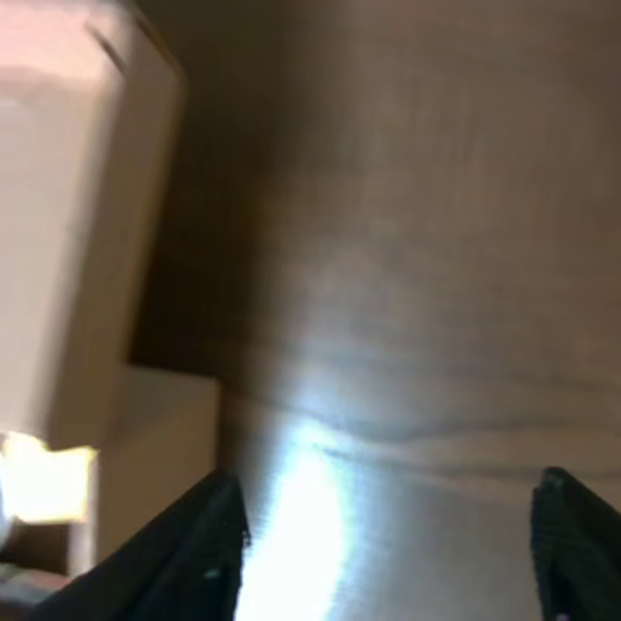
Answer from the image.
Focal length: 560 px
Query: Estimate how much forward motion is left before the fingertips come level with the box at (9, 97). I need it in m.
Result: 0.134 meters
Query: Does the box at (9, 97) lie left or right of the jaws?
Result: left
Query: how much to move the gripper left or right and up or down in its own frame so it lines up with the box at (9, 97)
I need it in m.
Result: 0.133 meters to the left and 0.058 meters up
